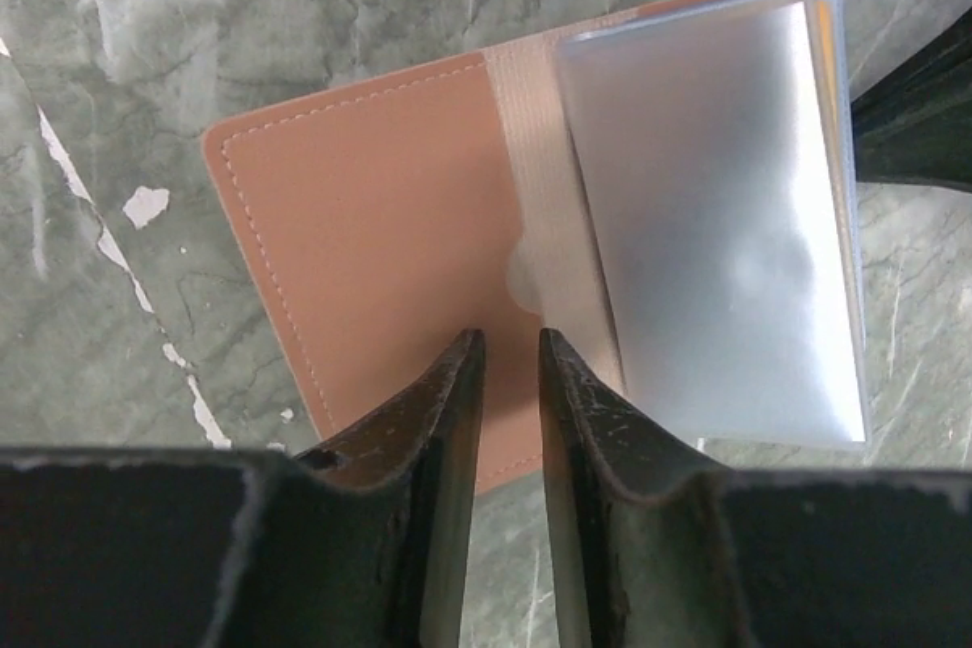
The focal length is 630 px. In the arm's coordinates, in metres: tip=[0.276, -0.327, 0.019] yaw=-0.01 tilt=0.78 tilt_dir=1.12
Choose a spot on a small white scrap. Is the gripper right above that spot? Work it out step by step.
Small white scrap: at (146, 204)
Spot straight below the gripper: (511, 337)
Offset right in the image: about -0.075 m
Offset up in the image: about 0.034 m
Image right, in the arm's axes = (cos(yaw), sin(yaw)) = (cos(-0.01), sin(-0.01)) = (1.000, -0.010)
Image up, in the arm's axes = (-sin(yaw), cos(yaw)) = (0.010, 1.000)
Move = offset right * image right + offset up * image up = -0.075 * (1.000, -0.010) + 0.034 * (0.010, 1.000) = (-0.075, 0.035) m
New position = tip + move = (0.276, -0.327) + (-0.075, 0.035) = (0.201, -0.292) m
Length of the move = sqrt((-0.075)^2 + 0.035^2) = 0.083 m
Lined up (within 0.02 m)? 0.083 >= 0.02, so no
